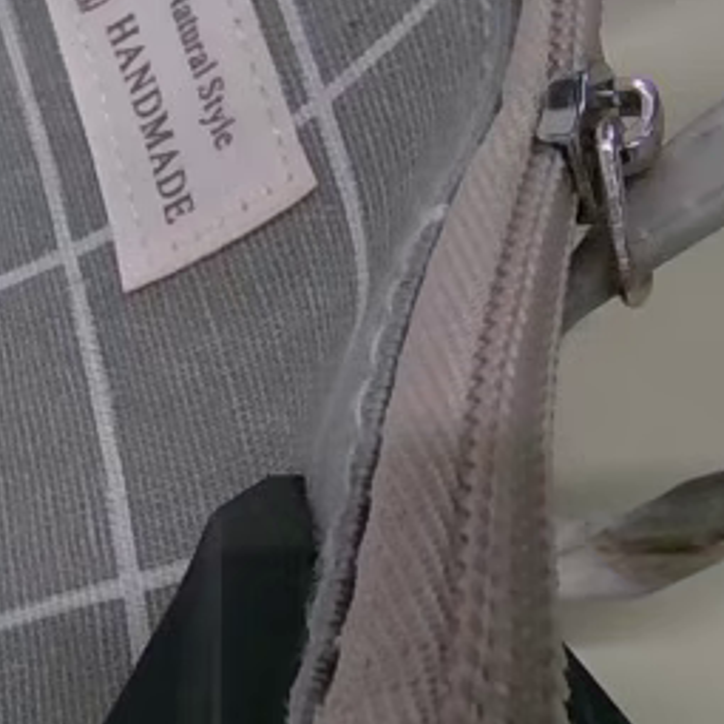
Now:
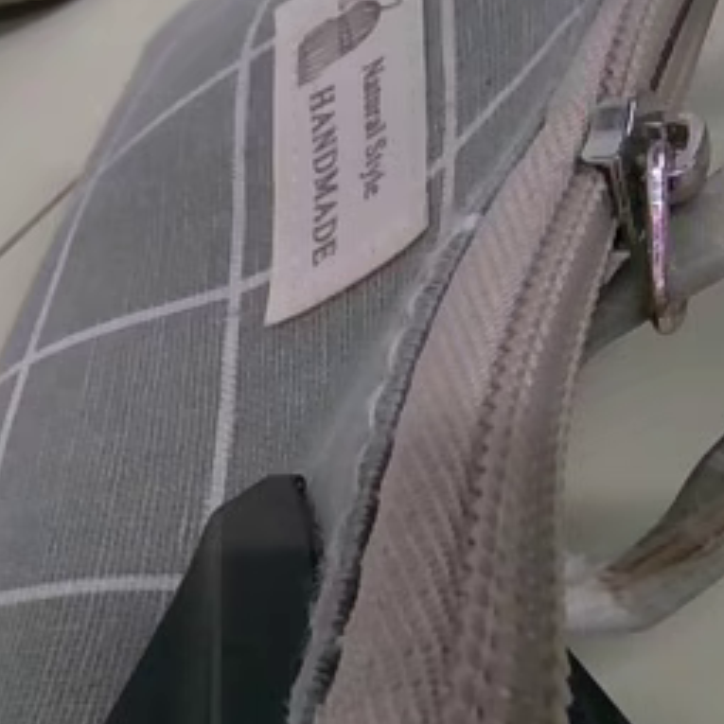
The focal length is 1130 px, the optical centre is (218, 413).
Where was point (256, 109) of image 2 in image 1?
moved
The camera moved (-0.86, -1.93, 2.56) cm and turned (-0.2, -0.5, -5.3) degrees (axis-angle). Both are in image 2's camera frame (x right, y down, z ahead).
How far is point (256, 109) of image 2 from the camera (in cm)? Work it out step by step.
Match in image 1: it moved, so can't triangulate
Depth ≈ 15.4 cm
